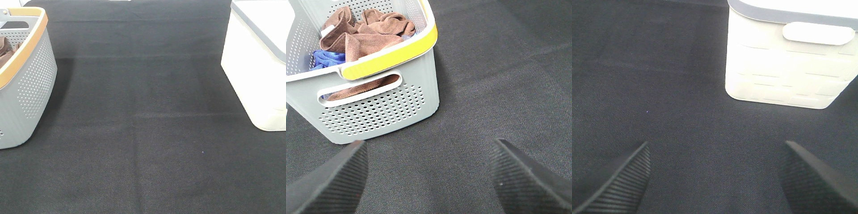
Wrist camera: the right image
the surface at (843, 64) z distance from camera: 0.337 metres
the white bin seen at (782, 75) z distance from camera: 0.371 metres
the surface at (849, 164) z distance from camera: 0.376 metres
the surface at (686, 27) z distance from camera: 0.586 metres
